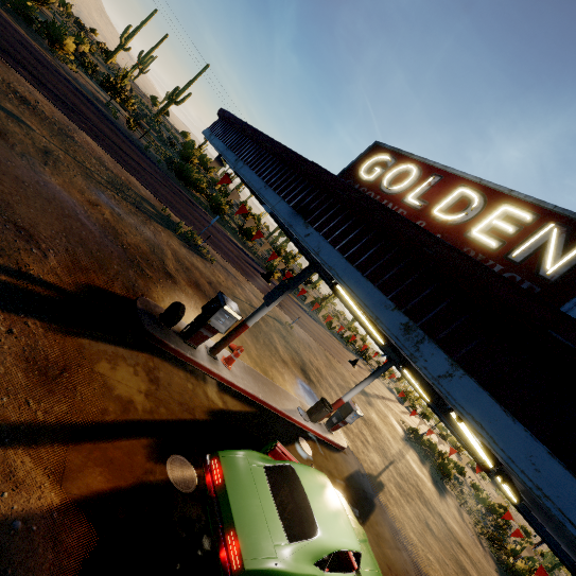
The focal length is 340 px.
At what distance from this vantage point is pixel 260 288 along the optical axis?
76.2 feet

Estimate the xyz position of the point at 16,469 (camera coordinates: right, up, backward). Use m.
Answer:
(-3.02, -2.01, -3.64)

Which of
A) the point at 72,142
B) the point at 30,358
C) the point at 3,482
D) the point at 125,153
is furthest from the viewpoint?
the point at 125,153

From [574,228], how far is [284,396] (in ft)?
33.0

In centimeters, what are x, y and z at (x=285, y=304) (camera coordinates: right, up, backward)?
(-22, -140, -2752)

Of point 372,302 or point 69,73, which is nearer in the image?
point 372,302

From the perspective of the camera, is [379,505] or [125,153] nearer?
[379,505]

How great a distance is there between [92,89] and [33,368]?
2583 cm

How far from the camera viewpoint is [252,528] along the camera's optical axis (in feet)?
15.1

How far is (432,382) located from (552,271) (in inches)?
121

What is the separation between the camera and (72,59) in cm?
2484

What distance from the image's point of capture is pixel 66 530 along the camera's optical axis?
361 centimetres

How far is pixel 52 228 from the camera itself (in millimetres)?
7682

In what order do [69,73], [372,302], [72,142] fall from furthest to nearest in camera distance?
[69,73] → [72,142] → [372,302]

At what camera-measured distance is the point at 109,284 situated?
26.6 ft

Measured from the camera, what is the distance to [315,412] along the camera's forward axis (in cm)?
1283

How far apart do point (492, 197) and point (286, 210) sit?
3272 millimetres

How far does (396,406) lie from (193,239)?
125 ft

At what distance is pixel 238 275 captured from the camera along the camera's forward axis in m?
20.4

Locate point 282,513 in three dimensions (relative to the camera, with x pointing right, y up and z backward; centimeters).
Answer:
(-9, -349, -514)

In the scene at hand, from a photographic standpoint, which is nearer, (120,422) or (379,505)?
(120,422)

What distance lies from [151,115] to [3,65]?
41.1 meters

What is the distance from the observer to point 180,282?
11829mm
